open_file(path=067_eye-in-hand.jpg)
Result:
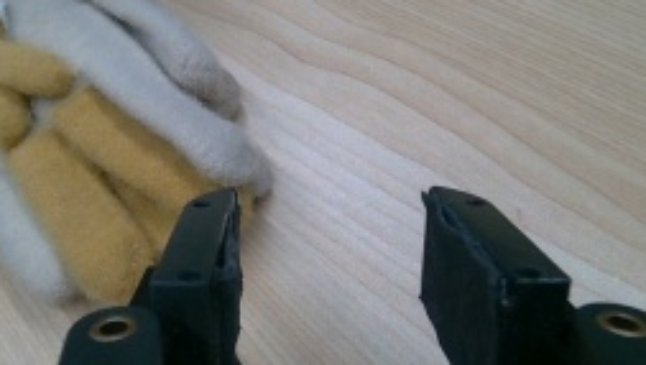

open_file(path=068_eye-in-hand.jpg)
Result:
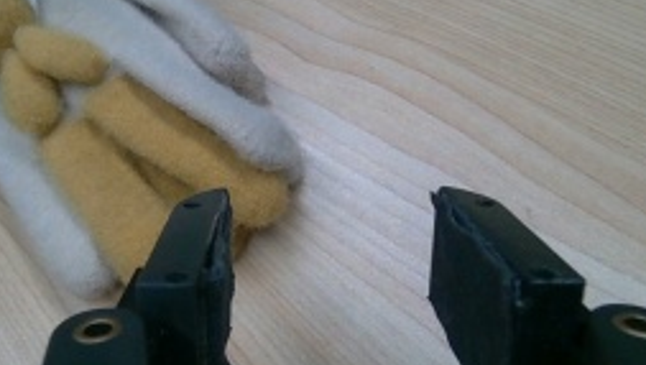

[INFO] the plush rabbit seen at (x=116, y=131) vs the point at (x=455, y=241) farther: The plush rabbit seen at (x=116, y=131)
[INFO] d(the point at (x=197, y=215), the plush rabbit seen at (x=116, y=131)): 8.4 cm
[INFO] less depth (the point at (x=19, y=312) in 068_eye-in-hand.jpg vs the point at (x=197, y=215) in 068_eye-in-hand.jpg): The point at (x=197, y=215) in 068_eye-in-hand.jpg
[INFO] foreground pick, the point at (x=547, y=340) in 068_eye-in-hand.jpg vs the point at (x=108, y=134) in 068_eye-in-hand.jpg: The point at (x=547, y=340) in 068_eye-in-hand.jpg
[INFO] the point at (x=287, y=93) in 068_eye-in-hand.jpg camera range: 20.1 cm
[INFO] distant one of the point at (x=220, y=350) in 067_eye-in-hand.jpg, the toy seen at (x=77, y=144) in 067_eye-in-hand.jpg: The toy seen at (x=77, y=144) in 067_eye-in-hand.jpg
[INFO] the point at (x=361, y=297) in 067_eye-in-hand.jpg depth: 15.7 cm
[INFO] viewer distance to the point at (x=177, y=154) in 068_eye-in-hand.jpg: 15.8 cm
